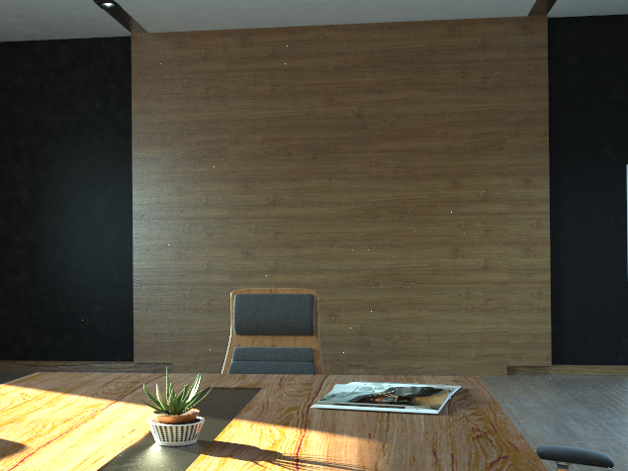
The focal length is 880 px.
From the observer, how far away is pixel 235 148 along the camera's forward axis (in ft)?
31.0

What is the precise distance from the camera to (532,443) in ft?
19.3

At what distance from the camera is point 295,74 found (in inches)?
371

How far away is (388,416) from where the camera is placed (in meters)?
2.58

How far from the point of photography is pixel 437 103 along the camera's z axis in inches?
365

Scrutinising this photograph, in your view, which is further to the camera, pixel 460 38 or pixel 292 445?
pixel 460 38

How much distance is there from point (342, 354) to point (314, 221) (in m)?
1.45

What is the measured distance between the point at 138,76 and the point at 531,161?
429 cm

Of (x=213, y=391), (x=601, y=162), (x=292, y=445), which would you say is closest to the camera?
(x=292, y=445)

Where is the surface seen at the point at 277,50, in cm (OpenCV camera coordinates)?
(-40, -198, 943)

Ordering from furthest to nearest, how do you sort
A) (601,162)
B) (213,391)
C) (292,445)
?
(601,162)
(213,391)
(292,445)

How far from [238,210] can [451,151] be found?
2.33 metres

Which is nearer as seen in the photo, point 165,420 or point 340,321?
point 165,420

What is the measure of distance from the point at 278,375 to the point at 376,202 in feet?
19.6

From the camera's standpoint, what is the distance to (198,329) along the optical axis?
9.44 m

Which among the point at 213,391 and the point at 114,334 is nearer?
the point at 213,391

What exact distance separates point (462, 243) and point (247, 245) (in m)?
2.27

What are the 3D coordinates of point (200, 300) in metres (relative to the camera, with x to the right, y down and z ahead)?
(-1.24, 0.70, 9.45)

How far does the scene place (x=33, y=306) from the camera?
31.8ft

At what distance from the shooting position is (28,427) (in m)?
2.40

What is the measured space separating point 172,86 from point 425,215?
10.1 feet

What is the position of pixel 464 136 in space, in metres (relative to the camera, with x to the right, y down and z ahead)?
(1.56, -1.04, 9.25)

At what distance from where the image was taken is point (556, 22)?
9297 mm
